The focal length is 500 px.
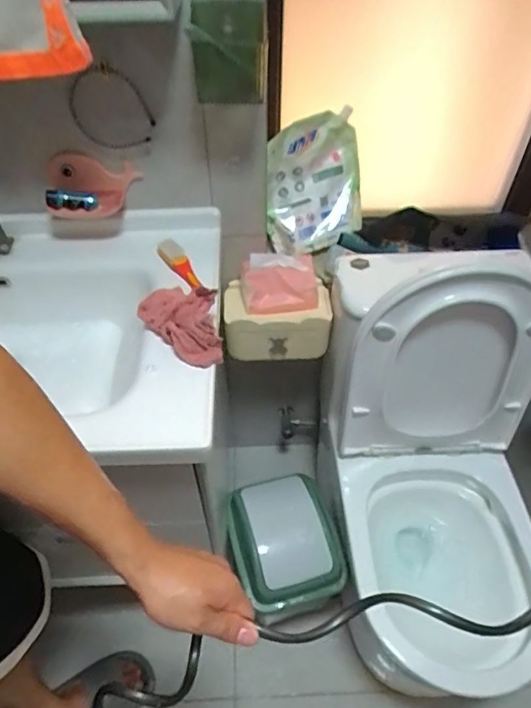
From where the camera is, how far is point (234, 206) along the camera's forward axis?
93.3 cm

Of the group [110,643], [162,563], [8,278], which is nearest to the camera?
[162,563]

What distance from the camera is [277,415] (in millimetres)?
1490

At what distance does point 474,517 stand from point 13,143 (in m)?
1.197

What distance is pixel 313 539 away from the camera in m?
1.029

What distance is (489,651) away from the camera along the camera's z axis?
2.715 ft

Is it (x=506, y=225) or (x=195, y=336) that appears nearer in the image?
(x=195, y=336)

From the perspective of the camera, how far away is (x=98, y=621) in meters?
1.191

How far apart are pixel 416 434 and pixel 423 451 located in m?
0.085

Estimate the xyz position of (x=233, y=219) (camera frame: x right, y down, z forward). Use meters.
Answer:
(-0.061, -0.258, 0.954)

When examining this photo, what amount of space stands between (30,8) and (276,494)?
3.034 feet

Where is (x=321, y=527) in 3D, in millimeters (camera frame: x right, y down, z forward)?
(117, 358, 1029)

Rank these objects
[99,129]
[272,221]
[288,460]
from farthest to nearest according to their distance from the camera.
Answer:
[288,460]
[272,221]
[99,129]

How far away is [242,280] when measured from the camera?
97.5 cm

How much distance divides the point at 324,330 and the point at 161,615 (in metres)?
0.669

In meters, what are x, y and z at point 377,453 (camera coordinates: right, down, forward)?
(0.242, 0.215, 1.077)

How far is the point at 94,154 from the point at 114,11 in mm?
248

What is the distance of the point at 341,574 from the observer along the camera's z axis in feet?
3.321

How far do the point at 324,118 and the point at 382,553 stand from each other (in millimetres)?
945

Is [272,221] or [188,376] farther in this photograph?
[272,221]

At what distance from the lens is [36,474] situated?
15.76 inches

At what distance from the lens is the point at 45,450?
1.315 feet

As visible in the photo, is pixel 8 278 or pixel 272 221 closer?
pixel 8 278
